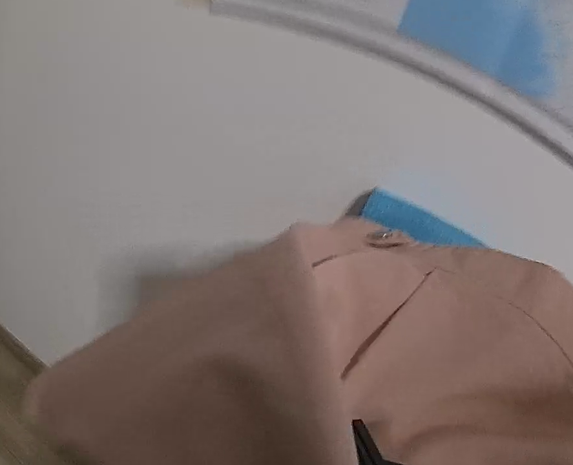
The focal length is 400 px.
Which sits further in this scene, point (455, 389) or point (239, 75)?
point (239, 75)

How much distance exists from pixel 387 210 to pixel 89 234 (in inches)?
15.59

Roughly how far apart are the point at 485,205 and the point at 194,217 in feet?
0.899

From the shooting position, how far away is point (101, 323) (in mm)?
580

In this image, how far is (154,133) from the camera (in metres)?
0.383

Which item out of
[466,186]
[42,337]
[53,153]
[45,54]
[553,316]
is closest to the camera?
[553,316]

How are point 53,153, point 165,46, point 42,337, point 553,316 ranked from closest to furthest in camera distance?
point 553,316
point 165,46
point 53,153
point 42,337

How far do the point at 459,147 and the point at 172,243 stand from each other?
12.24 inches

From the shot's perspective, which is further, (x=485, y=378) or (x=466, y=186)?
(x=466, y=186)

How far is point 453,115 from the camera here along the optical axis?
0.261 m

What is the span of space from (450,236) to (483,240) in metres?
0.030

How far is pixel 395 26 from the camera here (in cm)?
25.0

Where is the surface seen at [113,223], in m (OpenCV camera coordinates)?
(-0.212, -0.018, 0.468)

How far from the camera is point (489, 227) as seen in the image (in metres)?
0.279

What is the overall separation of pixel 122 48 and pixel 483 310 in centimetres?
38.1

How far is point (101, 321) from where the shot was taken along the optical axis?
575 mm

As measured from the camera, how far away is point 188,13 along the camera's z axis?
30.9 cm

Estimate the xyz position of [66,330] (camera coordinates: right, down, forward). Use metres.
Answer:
(-0.413, 0.170, 0.658)

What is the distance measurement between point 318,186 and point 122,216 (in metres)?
0.253

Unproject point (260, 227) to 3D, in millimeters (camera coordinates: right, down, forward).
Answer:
(-24, -5, 375)

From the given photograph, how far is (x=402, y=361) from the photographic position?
16.6 centimetres

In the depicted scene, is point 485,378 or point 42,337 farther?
point 42,337

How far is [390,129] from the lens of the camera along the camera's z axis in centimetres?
28.7
